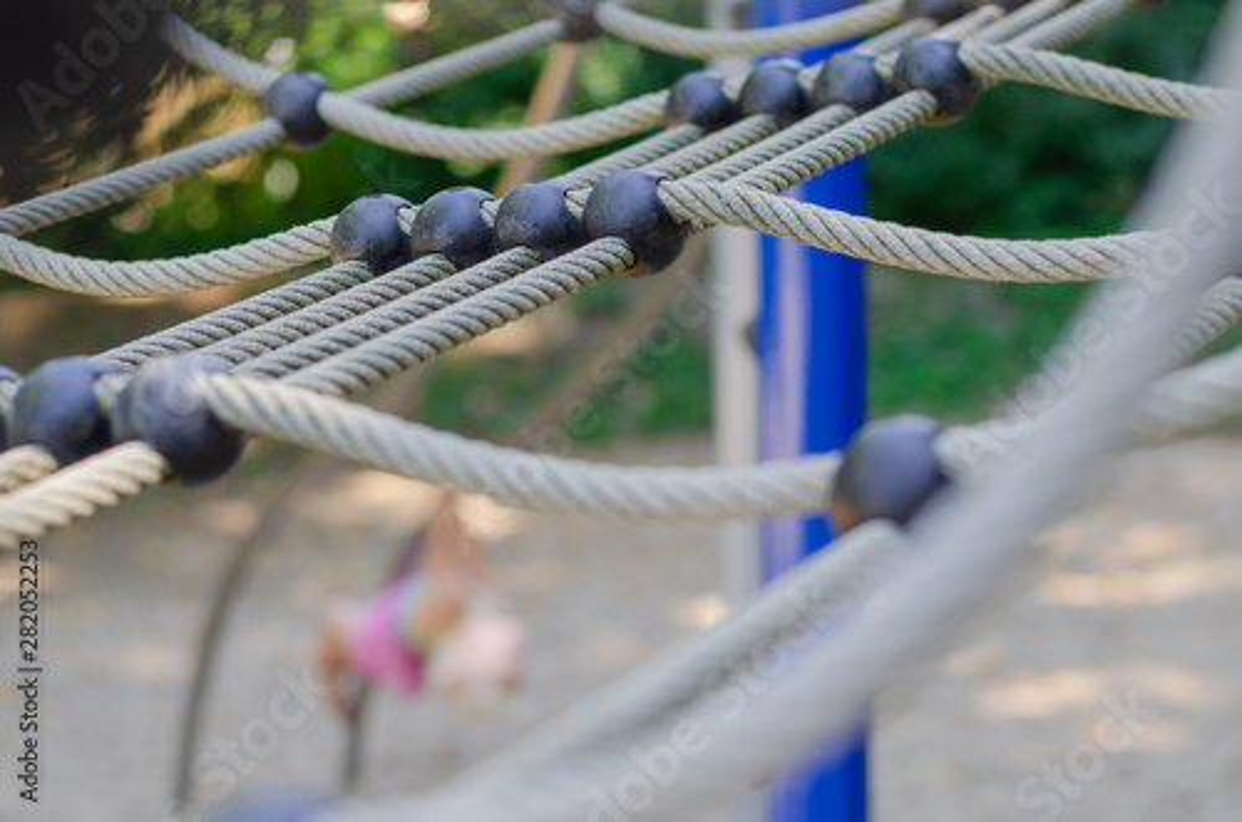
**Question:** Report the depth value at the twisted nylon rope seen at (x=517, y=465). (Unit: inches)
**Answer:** 44.6 in.

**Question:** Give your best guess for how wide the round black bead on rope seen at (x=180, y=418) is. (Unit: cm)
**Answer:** About 6.8 cm, judging by the image.

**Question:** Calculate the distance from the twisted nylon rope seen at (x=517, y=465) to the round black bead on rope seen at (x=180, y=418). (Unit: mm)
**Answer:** I'd say 178 mm.

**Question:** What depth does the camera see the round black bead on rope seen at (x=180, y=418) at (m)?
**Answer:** Roughly 1.145 m from the viewpoint.

